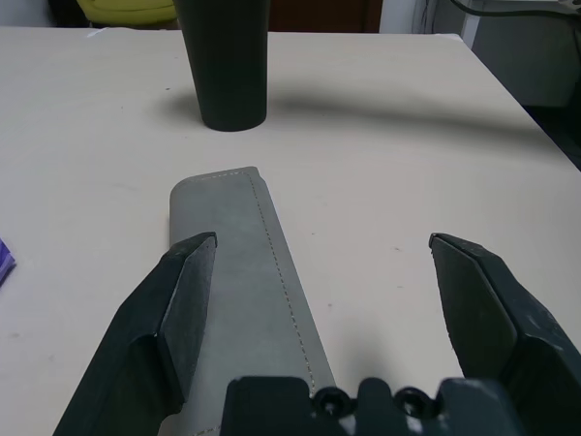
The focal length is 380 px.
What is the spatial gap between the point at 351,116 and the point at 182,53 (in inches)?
12.06

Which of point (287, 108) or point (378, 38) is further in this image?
point (378, 38)

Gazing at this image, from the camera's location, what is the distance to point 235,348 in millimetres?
139

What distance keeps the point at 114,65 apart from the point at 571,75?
7.363 feet

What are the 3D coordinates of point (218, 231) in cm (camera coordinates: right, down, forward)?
(-3.6, 0.6, 19.0)

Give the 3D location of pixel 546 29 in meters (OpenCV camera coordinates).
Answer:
(1.225, -0.902, 1.799)

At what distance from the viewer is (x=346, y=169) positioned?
0.288 m

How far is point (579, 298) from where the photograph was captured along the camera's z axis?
0.186m

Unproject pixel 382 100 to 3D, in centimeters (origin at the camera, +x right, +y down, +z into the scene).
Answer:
(9.6, -12.2, 39.3)

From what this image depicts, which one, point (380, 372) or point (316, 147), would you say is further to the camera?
point (316, 147)

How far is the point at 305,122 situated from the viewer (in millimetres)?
353

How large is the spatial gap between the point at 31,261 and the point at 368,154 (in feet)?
0.784

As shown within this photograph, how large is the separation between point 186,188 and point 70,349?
0.324ft

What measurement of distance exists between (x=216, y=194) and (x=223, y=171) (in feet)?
0.072

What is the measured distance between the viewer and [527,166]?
0.940 feet

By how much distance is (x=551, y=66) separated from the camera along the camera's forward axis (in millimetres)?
1896

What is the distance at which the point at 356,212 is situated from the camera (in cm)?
24.6

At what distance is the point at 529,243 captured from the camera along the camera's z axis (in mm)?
218

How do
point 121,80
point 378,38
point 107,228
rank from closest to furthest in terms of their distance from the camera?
point 107,228, point 121,80, point 378,38

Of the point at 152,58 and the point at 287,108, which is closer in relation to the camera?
the point at 287,108

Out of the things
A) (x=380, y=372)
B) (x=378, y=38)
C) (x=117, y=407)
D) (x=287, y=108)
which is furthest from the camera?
(x=378, y=38)

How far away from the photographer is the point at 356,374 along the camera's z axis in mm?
158

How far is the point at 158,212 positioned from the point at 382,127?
0.682 ft
